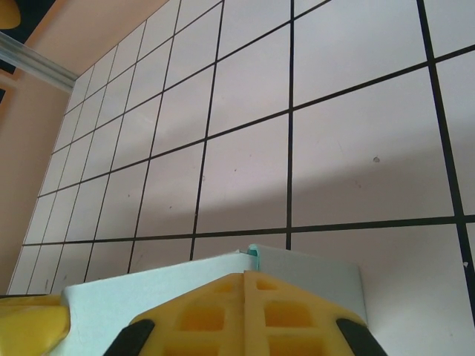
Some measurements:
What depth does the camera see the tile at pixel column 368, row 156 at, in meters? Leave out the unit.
0.189
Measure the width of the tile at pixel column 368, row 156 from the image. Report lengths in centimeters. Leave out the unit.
9.4
